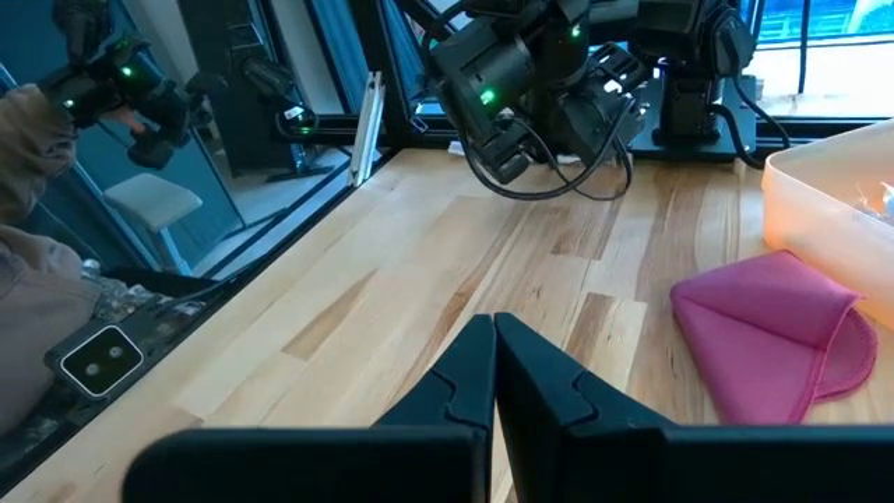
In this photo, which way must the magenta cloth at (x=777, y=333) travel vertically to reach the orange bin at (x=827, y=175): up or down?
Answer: up
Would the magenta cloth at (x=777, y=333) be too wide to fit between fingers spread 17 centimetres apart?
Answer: no
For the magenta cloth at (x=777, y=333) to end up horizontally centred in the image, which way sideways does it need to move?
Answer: left
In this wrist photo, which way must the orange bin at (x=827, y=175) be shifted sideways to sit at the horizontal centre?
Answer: left
